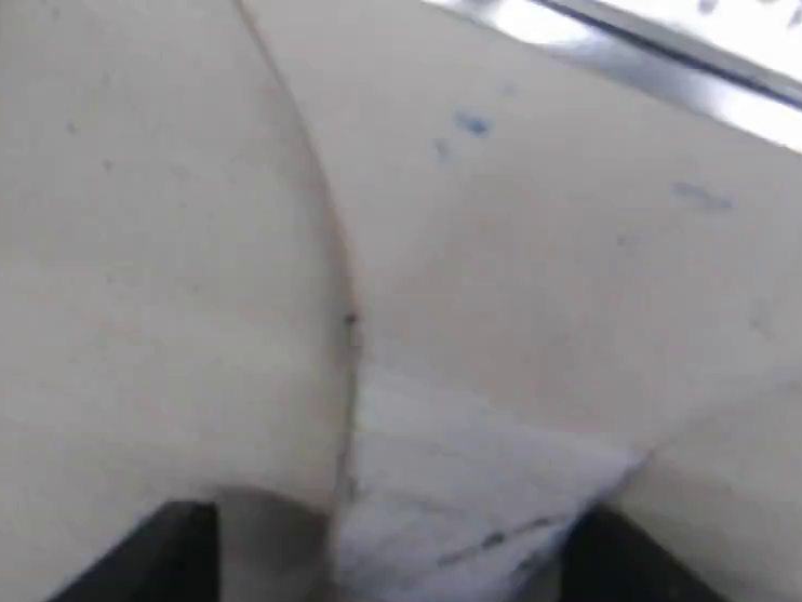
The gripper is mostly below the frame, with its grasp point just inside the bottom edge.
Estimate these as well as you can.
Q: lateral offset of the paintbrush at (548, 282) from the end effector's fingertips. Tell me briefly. About 1.7 centimetres to the right, I think.
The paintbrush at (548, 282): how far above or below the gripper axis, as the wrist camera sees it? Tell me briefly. Nudge it 3.8 centimetres up.
